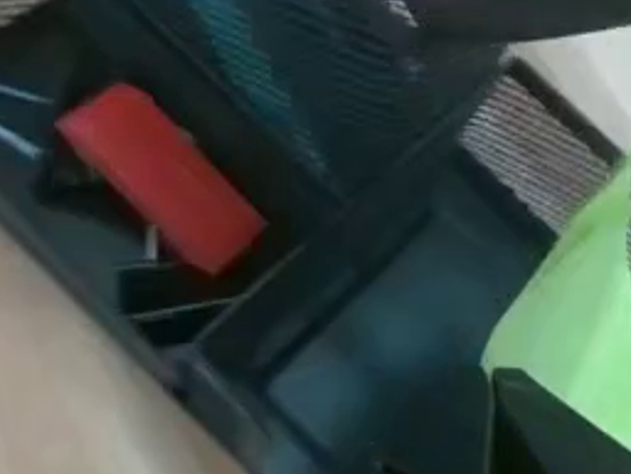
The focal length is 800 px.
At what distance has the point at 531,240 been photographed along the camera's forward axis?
22.2 centimetres

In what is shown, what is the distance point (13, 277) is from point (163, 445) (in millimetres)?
54

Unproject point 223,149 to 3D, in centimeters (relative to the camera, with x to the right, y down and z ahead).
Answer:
(-2.1, -2.1, 19.6)

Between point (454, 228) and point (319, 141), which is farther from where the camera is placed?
point (454, 228)

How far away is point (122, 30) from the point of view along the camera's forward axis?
202 millimetres

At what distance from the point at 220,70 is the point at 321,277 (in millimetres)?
53

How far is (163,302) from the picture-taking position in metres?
0.192

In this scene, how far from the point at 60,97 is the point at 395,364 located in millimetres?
107

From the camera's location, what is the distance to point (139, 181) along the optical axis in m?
0.195

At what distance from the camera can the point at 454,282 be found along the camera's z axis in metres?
0.214

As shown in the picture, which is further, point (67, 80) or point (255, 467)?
point (67, 80)

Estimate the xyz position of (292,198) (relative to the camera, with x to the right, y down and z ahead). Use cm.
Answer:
(-0.5, -0.9, 18.7)

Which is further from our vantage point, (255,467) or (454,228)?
(454,228)

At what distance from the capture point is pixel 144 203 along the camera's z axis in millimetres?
194

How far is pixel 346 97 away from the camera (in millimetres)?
148

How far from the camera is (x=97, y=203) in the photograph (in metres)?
0.203

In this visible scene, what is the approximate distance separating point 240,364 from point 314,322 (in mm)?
23

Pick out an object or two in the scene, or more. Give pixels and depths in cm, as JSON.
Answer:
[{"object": "small red block", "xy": [156, 176], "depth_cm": 19.6}, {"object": "organizer", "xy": [358, 314], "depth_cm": 20.5}]
